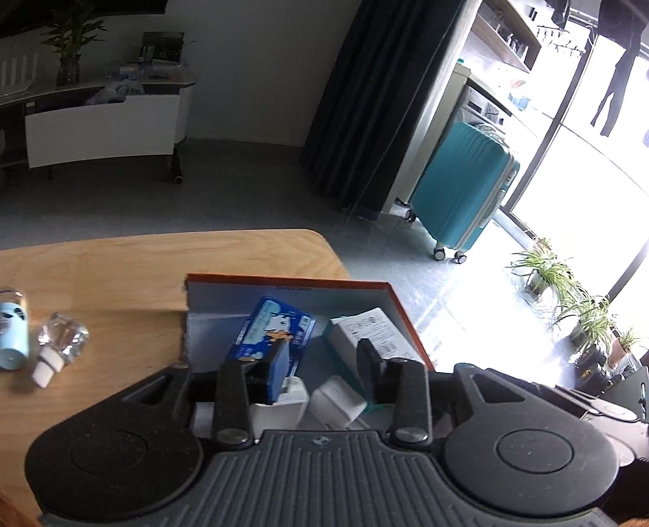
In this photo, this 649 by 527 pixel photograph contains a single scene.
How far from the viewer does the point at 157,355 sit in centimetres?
24.3

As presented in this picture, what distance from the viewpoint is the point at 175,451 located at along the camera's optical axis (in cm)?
5.1

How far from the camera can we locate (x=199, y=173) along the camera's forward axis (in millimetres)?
1229

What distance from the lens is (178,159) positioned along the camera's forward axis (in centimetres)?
123.8

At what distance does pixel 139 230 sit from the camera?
2.854ft

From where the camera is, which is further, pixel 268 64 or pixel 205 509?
pixel 268 64

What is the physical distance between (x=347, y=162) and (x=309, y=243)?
3.101 ft

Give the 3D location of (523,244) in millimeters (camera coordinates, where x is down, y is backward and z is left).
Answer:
(-272, -2017, -1599)

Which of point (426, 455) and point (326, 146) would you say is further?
point (326, 146)

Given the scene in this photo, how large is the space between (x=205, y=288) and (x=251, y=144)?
144.4 cm

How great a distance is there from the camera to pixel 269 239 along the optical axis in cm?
42.3

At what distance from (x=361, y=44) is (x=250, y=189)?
0.868 m

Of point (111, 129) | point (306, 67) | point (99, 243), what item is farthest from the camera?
point (306, 67)

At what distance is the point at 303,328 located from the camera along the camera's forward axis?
280mm

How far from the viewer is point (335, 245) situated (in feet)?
3.770

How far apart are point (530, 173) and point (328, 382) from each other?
2624mm

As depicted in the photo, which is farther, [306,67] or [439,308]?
[306,67]

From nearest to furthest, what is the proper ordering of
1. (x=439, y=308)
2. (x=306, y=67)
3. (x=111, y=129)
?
(x=111, y=129)
(x=439, y=308)
(x=306, y=67)

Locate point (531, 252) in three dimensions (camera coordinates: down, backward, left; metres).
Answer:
(-0.174, -1.645, -1.377)

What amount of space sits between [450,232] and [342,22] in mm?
1173

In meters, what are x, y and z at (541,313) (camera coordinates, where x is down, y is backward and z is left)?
(0.201, -1.401, -1.258)

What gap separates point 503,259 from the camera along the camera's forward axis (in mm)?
1695

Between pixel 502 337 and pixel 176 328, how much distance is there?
4.119ft
